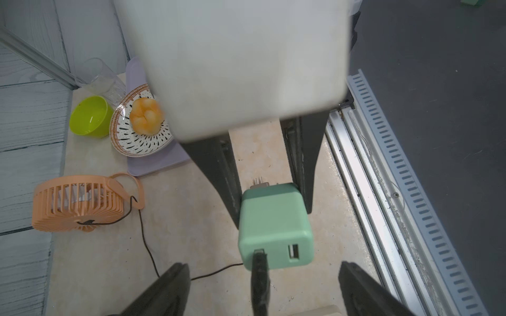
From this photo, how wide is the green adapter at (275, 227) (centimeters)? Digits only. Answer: 3.8
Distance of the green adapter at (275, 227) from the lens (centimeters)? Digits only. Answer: 9.3
